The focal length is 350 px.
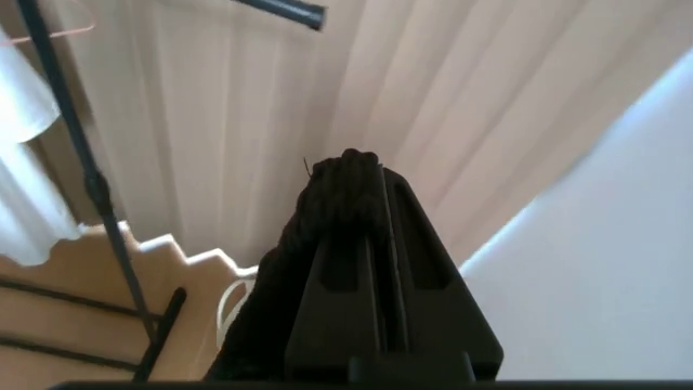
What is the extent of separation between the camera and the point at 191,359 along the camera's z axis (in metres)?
1.157

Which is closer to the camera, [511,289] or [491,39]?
[491,39]

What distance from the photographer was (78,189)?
3.751ft

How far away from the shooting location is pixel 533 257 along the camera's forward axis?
37.63 inches

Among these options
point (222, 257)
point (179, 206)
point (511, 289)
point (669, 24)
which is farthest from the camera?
point (222, 257)

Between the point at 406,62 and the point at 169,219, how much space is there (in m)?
1.051

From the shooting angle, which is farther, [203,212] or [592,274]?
[203,212]

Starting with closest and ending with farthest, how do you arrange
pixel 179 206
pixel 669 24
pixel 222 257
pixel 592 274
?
pixel 669 24, pixel 592 274, pixel 179 206, pixel 222 257

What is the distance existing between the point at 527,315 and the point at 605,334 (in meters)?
0.226

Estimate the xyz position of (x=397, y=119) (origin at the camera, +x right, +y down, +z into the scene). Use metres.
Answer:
(0.121, -0.173, 0.829)

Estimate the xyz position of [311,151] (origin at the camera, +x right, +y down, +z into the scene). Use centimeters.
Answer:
(-9.2, -11.3, 94.2)

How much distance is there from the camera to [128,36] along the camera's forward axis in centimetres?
79.7

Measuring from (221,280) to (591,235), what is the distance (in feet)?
3.952

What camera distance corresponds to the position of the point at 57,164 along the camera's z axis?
3.460 ft

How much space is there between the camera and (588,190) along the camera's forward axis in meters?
0.834

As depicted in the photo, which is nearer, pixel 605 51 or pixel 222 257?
pixel 605 51

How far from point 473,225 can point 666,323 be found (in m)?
0.514

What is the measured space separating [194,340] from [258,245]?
381mm

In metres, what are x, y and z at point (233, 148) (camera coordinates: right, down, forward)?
(-0.325, -0.129, 1.018)

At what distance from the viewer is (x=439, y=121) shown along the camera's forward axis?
0.815m

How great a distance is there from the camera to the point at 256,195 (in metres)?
1.075

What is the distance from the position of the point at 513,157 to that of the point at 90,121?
110.1 centimetres

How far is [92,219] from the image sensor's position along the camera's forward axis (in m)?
1.279
